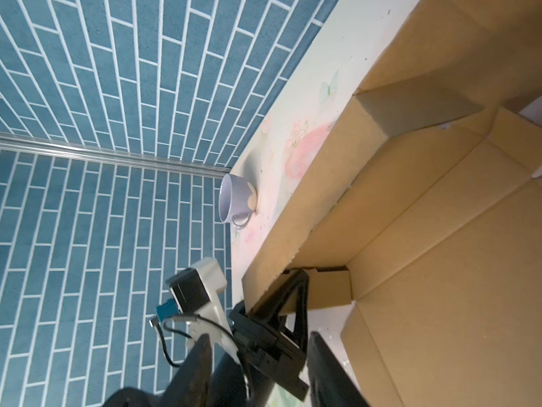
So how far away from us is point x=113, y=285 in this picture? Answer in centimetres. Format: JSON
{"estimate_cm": 63.0}

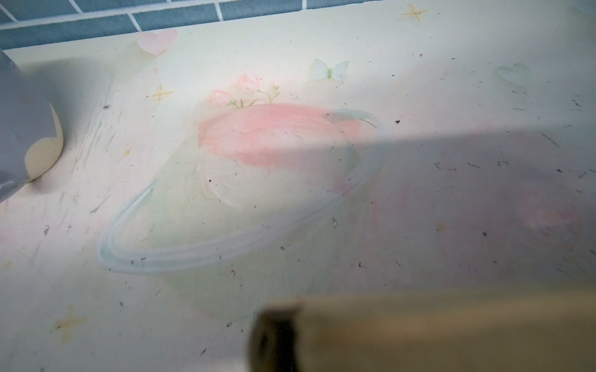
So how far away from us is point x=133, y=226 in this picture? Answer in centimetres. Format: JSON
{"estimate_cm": 18.6}

